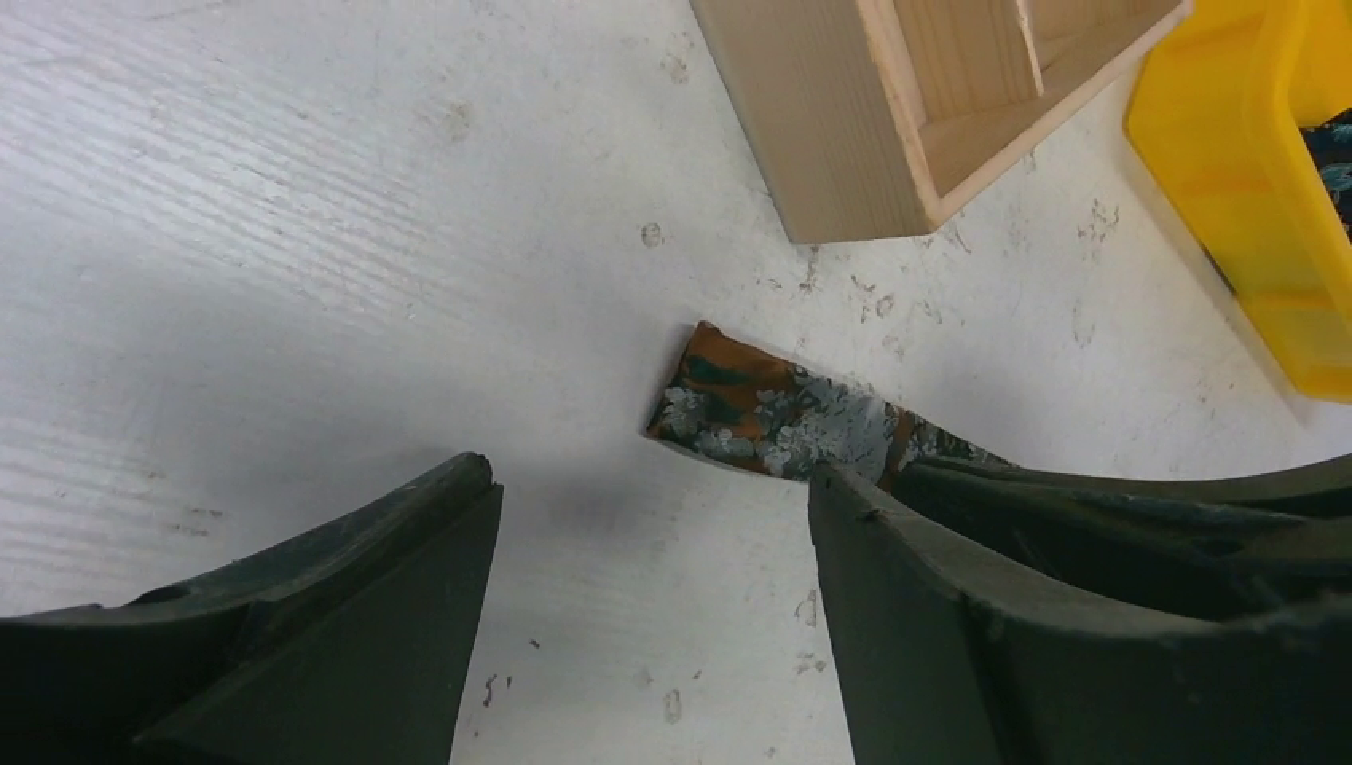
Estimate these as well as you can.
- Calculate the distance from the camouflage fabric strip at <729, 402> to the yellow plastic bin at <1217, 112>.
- ~26.3 cm
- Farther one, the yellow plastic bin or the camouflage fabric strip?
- the yellow plastic bin
